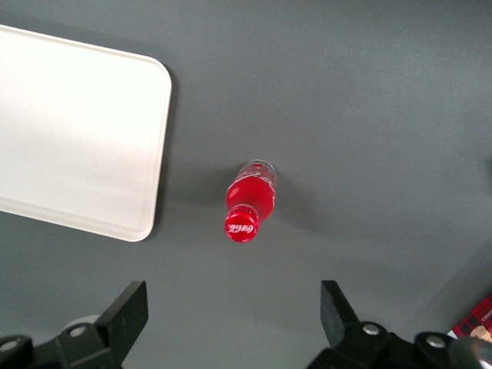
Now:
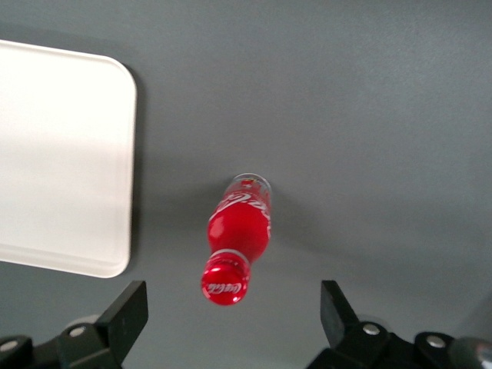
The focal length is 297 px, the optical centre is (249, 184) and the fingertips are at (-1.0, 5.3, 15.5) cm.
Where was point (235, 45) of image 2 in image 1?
[254, 54]
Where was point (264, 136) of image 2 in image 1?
[273, 130]
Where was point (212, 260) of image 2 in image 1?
[232, 210]
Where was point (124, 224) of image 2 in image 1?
[152, 194]
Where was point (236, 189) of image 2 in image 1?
[248, 169]
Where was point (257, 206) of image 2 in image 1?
[265, 180]
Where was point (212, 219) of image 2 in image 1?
[230, 187]
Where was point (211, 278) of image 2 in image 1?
[231, 222]
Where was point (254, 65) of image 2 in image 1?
[269, 71]
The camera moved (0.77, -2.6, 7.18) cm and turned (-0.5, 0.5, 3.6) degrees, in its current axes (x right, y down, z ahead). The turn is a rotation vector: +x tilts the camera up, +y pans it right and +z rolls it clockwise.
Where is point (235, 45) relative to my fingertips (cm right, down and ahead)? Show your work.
Match in image 1: (254, 54)
Lens distortion: small
Without the rotation = (254, 54) rotated by (0.5, -0.5, -3.6) degrees = (243, 51)
Parallax in x = 243 - 235 = 8 px, too small to triangulate
Depth by eye ~ 31.0 cm
Right of the camera = (x - centre x) * depth / focal length = (235 - 249) * 31.0 / 297 = -1.5 cm
Down from the camera = (y - centre y) * depth / focal length = (45 - 184) * 31.0 / 297 = -14.5 cm
From the fingertips = (right, down, depth) - fingertips = (-1.5, -14.5, 31.0) - (-1.0, 5.3, 15.5) = (-0.5, -19.8, 15.5) cm
Would closing now pinch that exact spot? no
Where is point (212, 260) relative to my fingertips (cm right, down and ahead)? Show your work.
Match in image 1: (232, 210)
Lens distortion: small
Without the rotation = (232, 210) rotated by (0.5, -0.5, -3.6) degrees = (231, 209)
Parallax in y = 209 - 260 = -51 px
Pixels from centre = 209 - 184 = 25 px
Depth = (focal length * move down - pixels from centre * move ahead) / parallax = (297 * (-2.6) - 25 * 7.18) / (-51) = (-772.2 - 179.5) / (-51) = -951.7 / (-51) = 18.7 cm
Right of the camera = (x - centre x) * depth / focal length = (212 - 249) * 18.7 / 297 = -2.3 cm
Down from the camera = (y - centre y) * depth / focal length = (260 - 184) * 18.7 / 297 = 4.8 cm
From the fingertips = (right, down, depth) - fingertips = (-2.3, 4.8, 18.7) - (-1.0, 5.3, 15.5) = (-1.3, -0.5, 3.2) cm
Would closing now pinch that exact spot? no
